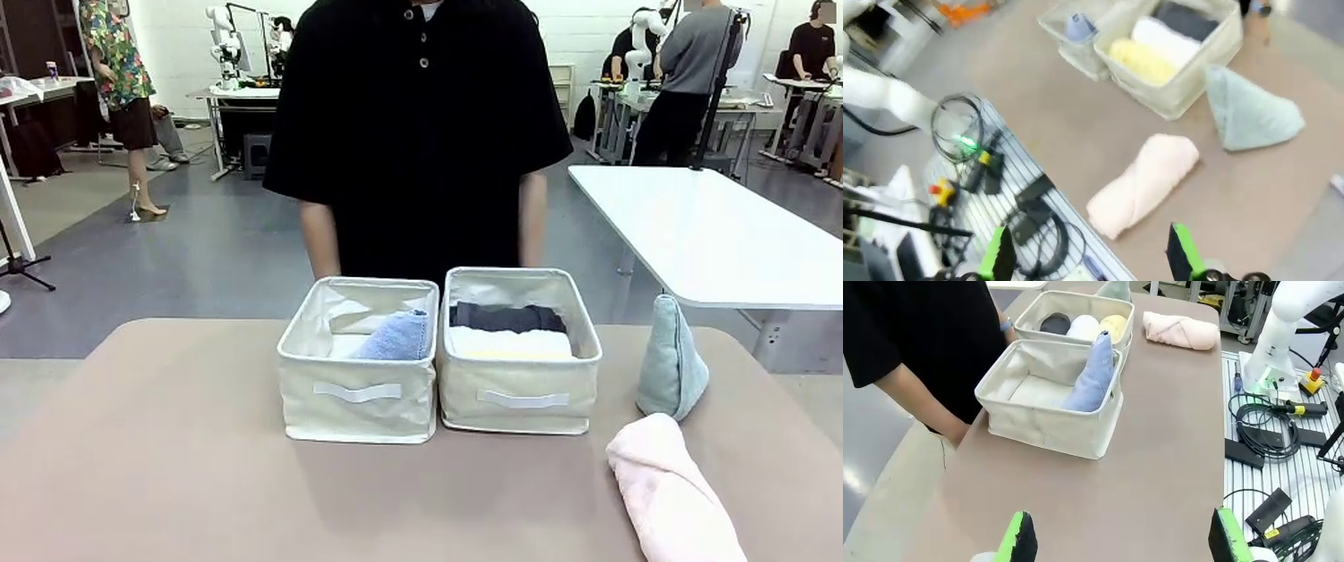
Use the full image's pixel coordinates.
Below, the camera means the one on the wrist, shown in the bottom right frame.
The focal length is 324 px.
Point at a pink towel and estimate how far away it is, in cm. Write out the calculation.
Location: (1180, 330)
Edges: (1143, 325), (1219, 338)
Span in pixels = √((1219 - 1143)² + (338 - 325)²) = 77 px
Actual span ≈ 23.8 cm
Distance = focal length · actual span / span in pixels = 324 · 23.8 / 77 = 100.1 cm
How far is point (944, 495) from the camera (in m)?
0.605
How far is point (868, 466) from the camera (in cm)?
162.6
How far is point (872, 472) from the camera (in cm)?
159.9
